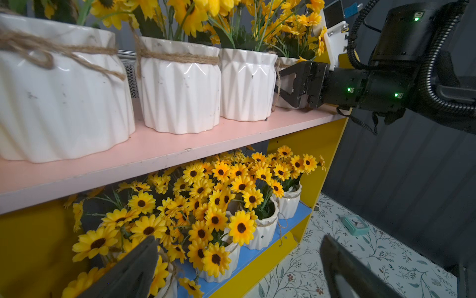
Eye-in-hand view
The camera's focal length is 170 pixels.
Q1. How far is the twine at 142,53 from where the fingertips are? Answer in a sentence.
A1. Distance is 16.4 cm.

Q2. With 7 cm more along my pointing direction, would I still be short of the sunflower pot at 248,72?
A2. Yep.

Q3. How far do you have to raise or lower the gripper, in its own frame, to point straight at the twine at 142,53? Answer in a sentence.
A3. It's 9.2 cm up.

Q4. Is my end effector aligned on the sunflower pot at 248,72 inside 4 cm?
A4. Nope.

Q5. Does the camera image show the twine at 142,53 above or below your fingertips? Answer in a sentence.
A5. The twine at 142,53 appears above the fingertips in the camera image.

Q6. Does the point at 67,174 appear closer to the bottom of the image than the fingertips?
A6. Nope.

